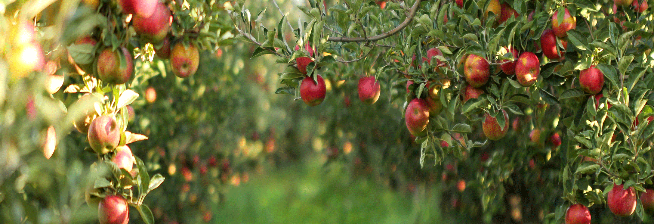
The range from the camera to the apple at (87, 113) is 124 cm.
In camera coordinates, pixel (475, 43) has a depth of 130 cm.
Pixel (33, 171) sits 84 cm from the camera.
